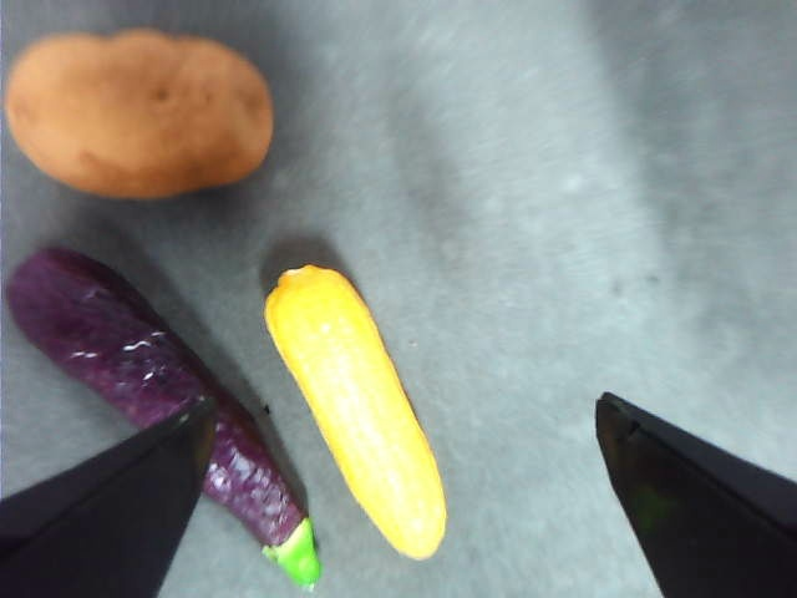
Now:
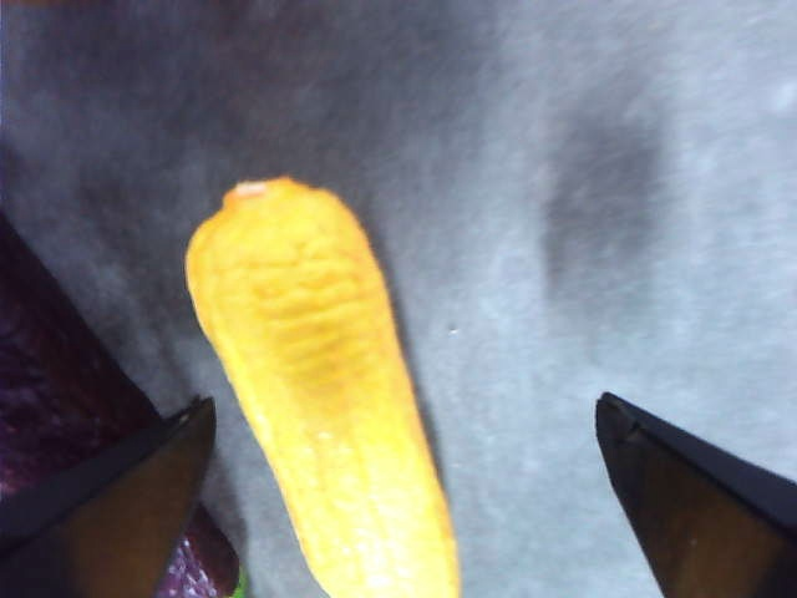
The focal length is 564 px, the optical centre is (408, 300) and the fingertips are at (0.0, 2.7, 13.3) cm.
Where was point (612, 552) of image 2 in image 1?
[540, 476]
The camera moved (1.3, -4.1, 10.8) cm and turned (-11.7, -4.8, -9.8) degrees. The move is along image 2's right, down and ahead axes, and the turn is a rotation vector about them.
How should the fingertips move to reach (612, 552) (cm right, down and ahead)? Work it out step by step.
Same point in image 1: (540, 476)
Lens distortion: small
Corrected for the turn = (540, 476) rotated by (11.7, 4.8, 9.8) degrees = (562, 381)
Shift in y = 381 - 552 = -171 px
Pixels from centre = 381 - 300 = 81 px
Depth = (focal length * move down - pixels from centre * move ahead) / shift = (564 * (-4.1) - 81 * 10.8) / (-171) = (-2312.4 - 874.8) / (-171) = -3187.2 / (-171) = 18.6 cm
Right of the camera = (x - centre x) * depth / focal length = (612 - 408) * 18.6 / 564 = 6.7 cm
Down from the camera = (y - centre y) * depth / focal length = (552 - 300) * 18.6 / 564 = 8.3 cm
From the fingertips = (right, down, depth) - fingertips = (6.7, 8.3, 18.6) - (0.0, 2.7, 13.3) = (6.7, 5.6, 5.3) cm
Between the fingers? no
